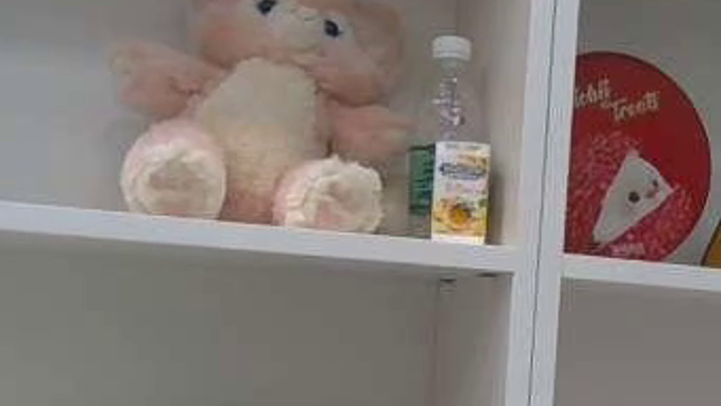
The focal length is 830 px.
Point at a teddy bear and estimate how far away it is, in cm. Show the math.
Pixel: (271, 132)
Edge pixels: (115, 75), (383, 98)
Size in the image = sqrt((383 - 115)^2 + (98 - 75)^2) = 269 px
Real size ≈ 21.4 cm
Depth = focal length * real size / size in the image = 830 * 21.4 / 269 = 66.0 cm
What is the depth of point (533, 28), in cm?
58.0
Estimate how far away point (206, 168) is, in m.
0.546
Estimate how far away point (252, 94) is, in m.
0.642
